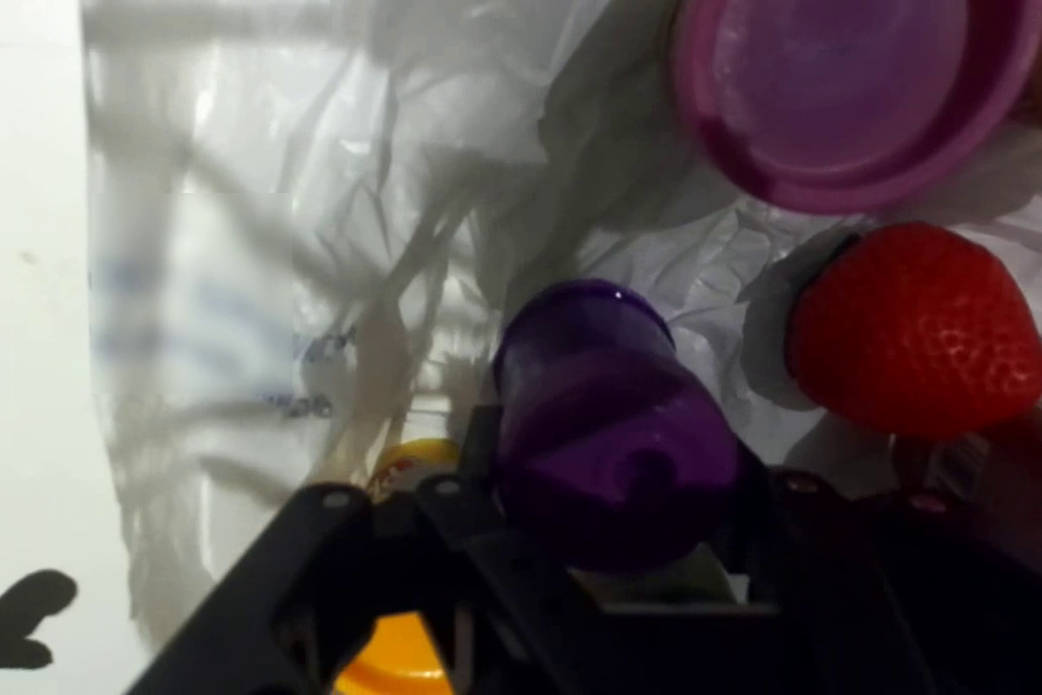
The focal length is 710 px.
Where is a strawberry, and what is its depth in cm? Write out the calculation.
Position in the image: (918, 332)
Edge pixels: (869, 231), (945, 438)
Apparent span = sqrt((945 - 869)^2 + (438 - 231)^2) = 221 px
Physical span ≈ 4.5 cm
Depth = focal length * physical span / apparent span = 710 * 4.5 / 221 = 14.5 cm
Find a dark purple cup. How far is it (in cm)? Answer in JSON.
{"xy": [614, 416], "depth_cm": 12.8}
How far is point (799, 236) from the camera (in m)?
0.163
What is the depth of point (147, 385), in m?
0.136
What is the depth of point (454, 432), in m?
0.192
